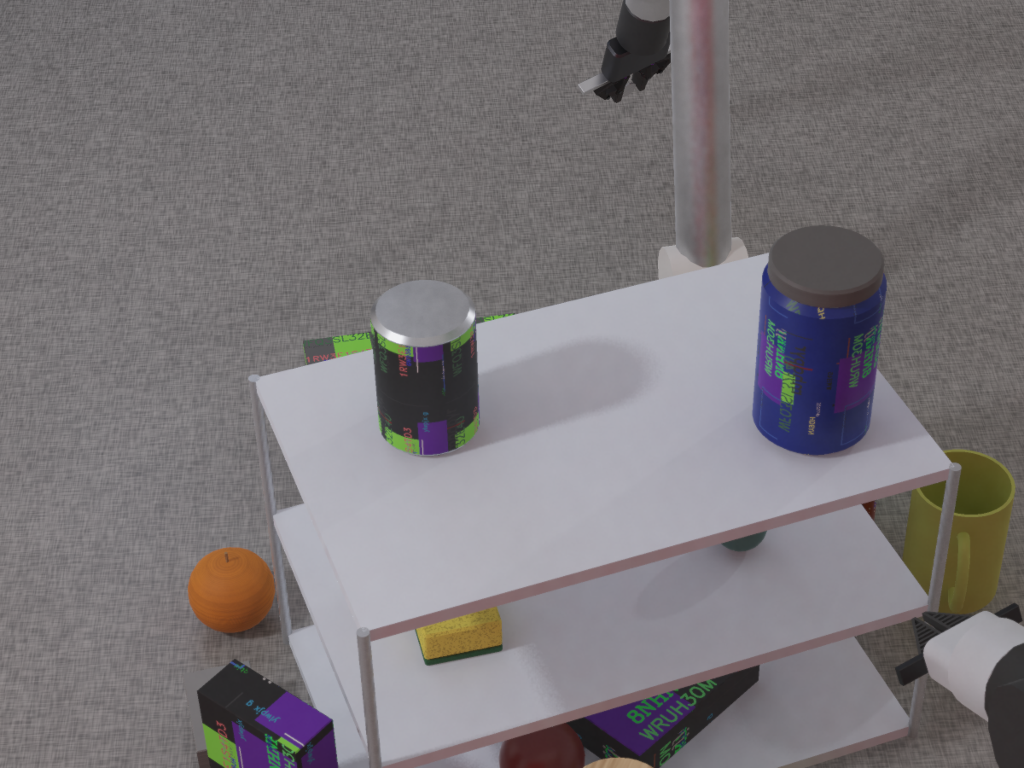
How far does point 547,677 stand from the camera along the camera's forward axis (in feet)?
5.014

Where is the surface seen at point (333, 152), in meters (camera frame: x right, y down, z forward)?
(-0.200, -0.259, 2.331)

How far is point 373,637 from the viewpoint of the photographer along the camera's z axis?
4.537 feet

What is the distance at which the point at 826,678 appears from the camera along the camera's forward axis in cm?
170.8

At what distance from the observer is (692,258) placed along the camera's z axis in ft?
6.405

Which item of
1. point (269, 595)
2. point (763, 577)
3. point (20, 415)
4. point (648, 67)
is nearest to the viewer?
point (763, 577)

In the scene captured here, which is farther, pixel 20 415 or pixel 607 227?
pixel 607 227

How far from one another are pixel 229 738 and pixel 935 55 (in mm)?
1346

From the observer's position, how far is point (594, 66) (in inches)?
96.78

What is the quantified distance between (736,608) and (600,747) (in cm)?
16.6

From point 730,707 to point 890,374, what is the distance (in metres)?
0.470

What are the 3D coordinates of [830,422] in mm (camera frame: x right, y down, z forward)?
(225, 27, 1473)

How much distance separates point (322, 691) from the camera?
1.708 metres

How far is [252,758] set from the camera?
150.8 cm

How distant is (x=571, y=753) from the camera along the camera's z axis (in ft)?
5.192

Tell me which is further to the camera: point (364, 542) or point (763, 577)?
point (763, 577)

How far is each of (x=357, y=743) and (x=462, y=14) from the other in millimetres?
1162
